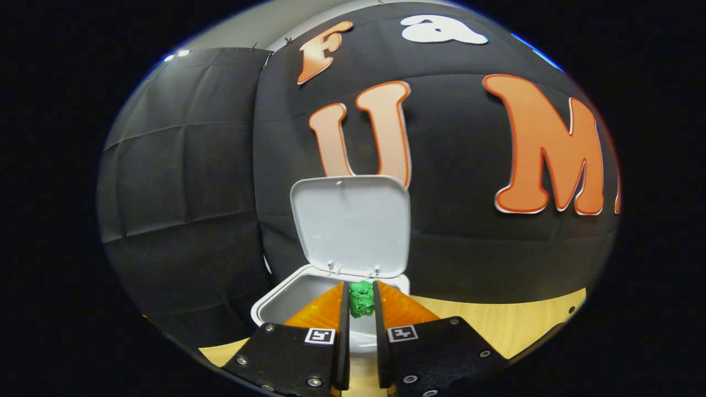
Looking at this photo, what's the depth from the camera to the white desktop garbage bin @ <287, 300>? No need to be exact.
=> Around 26 centimetres.
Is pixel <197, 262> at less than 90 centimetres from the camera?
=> yes
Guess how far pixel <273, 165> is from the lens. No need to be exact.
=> It's 50 centimetres away.
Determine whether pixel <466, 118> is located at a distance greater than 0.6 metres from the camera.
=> no
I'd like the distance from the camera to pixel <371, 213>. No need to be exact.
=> About 25 centimetres from the camera.
